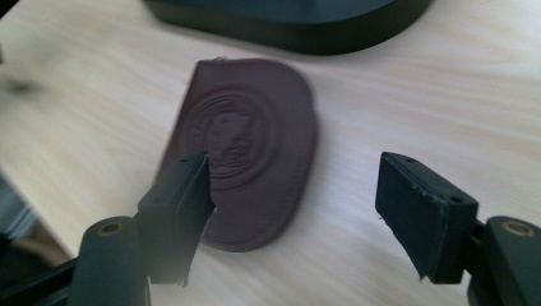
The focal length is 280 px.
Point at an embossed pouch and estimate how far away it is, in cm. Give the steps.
Position in the image: (246, 121)
Edges: (208, 244), (273, 62)
Span in the image = √((273 − 208)² + (244 − 62)²) = 193 px
Actual span ≈ 10.7 cm
Distance = focal length × actual span ÷ span in the image = 280 × 10.7 ÷ 193 = 15.5 cm
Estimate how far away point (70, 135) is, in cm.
24.6
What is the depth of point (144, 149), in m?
0.212
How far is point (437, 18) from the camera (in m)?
0.181
